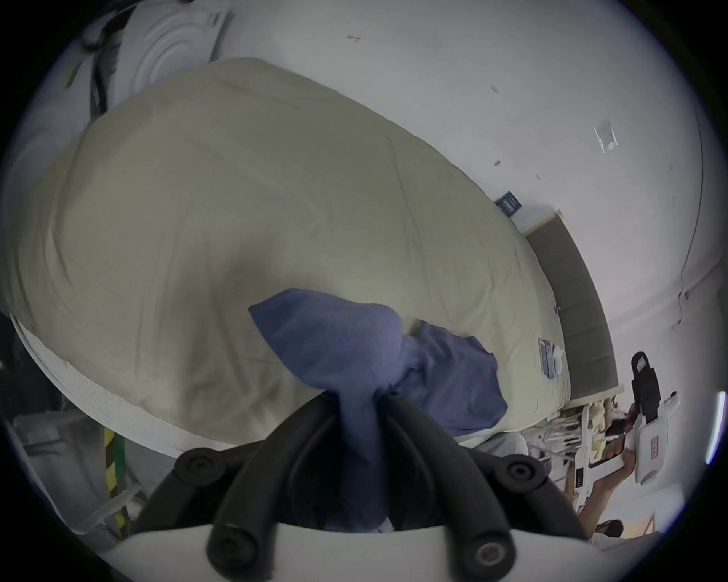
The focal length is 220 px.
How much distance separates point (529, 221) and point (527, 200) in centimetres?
20.2

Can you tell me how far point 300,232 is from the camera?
28.2cm

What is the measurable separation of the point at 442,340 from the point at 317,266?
213 mm

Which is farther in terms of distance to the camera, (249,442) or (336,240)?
(336,240)

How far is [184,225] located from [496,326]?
0.643 m

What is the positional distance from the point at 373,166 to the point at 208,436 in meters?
0.563

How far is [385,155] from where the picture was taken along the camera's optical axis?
20.49 inches

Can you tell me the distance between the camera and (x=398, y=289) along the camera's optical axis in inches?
13.18

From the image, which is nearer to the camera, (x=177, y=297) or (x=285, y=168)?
(x=177, y=297)

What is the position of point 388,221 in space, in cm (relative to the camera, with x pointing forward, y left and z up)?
(39.1, -4.5, 13.1)

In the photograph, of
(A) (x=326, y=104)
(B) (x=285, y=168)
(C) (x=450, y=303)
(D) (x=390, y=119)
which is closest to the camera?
(B) (x=285, y=168)

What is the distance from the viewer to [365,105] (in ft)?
2.522

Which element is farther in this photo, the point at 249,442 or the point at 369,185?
the point at 369,185

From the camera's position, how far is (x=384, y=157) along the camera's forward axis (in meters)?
0.512

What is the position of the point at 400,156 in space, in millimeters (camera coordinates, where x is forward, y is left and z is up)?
(578, -113, 415)

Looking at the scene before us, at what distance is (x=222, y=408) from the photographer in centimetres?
15.8

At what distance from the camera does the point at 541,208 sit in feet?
3.579

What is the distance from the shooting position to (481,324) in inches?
17.12

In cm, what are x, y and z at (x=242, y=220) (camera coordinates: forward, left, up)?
(24.3, 15.8, 9.2)

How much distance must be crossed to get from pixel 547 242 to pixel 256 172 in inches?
61.42

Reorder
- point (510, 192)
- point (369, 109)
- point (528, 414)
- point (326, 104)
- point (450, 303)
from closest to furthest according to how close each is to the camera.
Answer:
point (450, 303)
point (528, 414)
point (326, 104)
point (369, 109)
point (510, 192)

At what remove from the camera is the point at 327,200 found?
333mm

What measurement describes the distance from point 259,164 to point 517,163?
131.4 centimetres
